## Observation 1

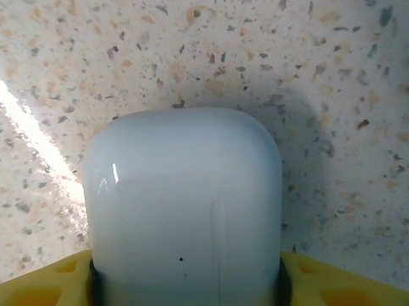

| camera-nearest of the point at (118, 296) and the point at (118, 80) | the point at (118, 296) |
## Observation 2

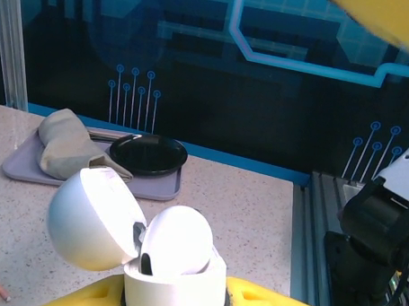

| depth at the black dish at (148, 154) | 67.4 cm |
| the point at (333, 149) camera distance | 73.9 cm |
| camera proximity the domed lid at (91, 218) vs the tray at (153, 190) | the domed lid |
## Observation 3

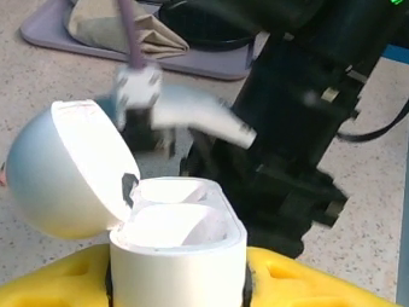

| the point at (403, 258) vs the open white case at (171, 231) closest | the open white case at (171, 231) |
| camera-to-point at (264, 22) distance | 20.6 cm |
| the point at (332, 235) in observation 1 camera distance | 10.5 cm |
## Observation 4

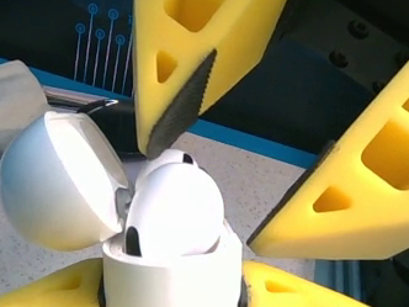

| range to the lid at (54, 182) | 7.7 cm |
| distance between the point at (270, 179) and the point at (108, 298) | 61.8 cm |
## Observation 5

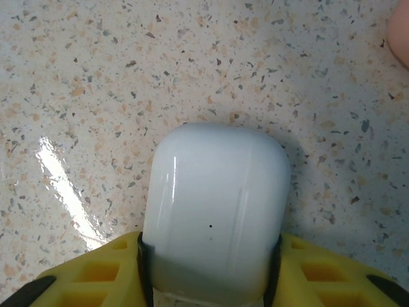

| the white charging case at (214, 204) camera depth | 7.5 cm |
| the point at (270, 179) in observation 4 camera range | 68.2 cm |
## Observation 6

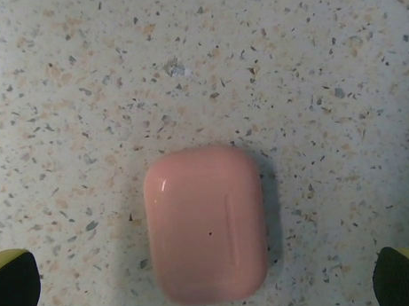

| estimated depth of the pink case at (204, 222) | 12.6 cm |
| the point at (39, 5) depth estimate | 13.3 cm |
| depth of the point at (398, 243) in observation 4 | 9.9 cm |
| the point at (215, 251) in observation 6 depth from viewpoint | 12.7 cm |
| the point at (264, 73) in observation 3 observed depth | 24.2 cm |
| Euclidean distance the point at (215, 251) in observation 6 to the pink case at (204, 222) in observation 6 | 1.2 cm |
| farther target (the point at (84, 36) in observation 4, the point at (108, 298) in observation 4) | the point at (84, 36) in observation 4 |
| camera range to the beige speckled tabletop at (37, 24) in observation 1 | 9.1 cm |
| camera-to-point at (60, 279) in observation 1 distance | 7.2 cm |
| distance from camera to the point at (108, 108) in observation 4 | 70.6 cm |
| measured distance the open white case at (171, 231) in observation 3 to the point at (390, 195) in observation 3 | 42.7 cm |
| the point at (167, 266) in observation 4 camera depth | 6.5 cm |
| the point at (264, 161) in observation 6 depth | 14.8 cm |
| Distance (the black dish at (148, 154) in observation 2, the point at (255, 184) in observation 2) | 21.5 cm |
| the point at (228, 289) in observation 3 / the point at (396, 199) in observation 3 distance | 42.7 cm |
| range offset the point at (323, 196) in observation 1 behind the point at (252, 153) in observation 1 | 3.3 cm |
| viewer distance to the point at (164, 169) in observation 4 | 7.8 cm |
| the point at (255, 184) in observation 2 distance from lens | 67.7 cm |
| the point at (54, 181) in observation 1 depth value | 10.0 cm |
